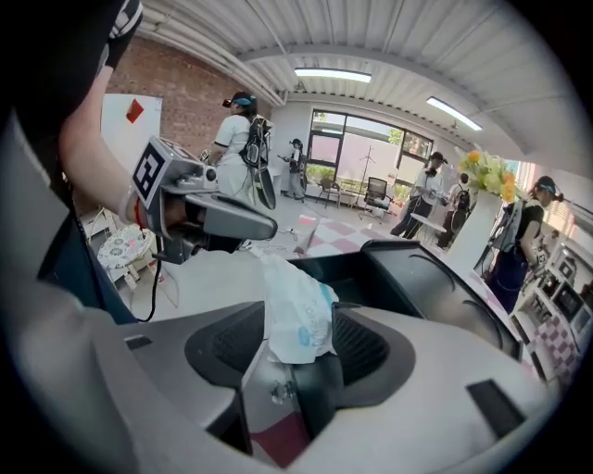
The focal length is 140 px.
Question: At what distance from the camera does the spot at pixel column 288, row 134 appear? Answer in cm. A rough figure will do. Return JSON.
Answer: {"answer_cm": 358}

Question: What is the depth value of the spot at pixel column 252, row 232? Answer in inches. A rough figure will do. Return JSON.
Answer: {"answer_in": 6}

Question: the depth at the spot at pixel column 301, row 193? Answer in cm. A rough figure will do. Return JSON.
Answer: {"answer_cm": 368}

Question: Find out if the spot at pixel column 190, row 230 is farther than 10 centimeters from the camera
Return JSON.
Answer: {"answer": true}

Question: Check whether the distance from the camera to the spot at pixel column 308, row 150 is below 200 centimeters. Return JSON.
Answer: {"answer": false}

